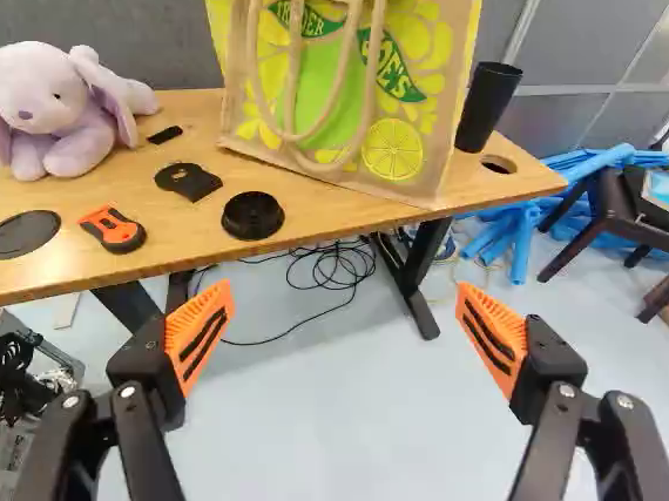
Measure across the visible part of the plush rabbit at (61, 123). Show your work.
Actual size ≈ 19.1 cm
Endpoints: (57, 47), (65, 177)
Apparent size = √((65 − 57)² + (177 − 47)²) = 130 px
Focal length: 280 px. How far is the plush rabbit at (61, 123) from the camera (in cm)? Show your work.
Distance from the camera = focal length × actual size ÷ apparent size = 280 × 19.1 ÷ 130 = 41.1 cm
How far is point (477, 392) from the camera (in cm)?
93.9
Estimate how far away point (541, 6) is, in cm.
104.5
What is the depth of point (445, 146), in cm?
40.7
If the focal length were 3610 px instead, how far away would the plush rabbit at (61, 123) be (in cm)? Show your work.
Distance from the camera = focal length × actual size ÷ apparent size = 3610 × 19.1 ÷ 130 = 530.4 cm
